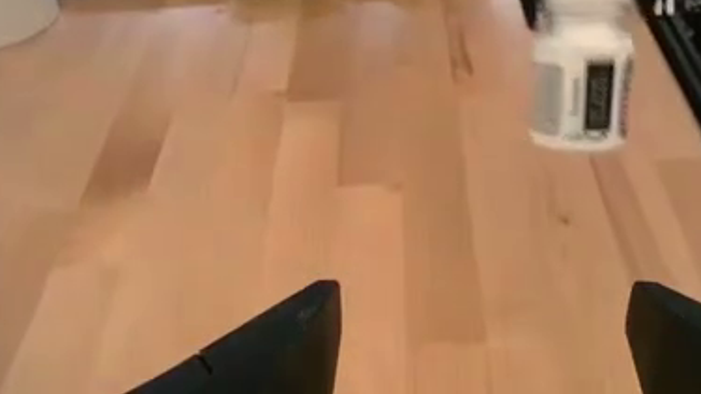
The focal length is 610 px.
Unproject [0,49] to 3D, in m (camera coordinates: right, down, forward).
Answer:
(-0.332, -0.141, 0.627)

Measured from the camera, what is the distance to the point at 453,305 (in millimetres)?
374

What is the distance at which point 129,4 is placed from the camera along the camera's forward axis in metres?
0.666

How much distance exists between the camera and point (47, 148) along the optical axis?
1.702 ft

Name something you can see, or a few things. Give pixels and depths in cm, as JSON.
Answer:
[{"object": "white bottle", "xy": [584, 49], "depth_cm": 20.8}]

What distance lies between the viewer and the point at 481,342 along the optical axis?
0.354 meters

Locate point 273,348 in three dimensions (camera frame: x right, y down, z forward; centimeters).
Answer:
(-1.0, 1.9, 7.8)

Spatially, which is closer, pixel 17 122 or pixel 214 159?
pixel 214 159

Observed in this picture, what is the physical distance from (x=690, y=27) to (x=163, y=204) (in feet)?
1.824

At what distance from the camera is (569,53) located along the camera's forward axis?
210 mm

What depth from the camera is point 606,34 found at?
0.207 m

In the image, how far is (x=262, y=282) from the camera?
1.323ft

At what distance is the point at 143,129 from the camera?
52.2 centimetres

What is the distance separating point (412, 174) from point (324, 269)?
4.06 inches

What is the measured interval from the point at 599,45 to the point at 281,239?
0.271 metres

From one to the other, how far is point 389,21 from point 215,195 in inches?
10.22

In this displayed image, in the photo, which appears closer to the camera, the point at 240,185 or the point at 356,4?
the point at 240,185

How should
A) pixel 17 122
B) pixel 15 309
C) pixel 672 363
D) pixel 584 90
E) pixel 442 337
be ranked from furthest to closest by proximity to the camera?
pixel 17 122, pixel 15 309, pixel 442 337, pixel 584 90, pixel 672 363
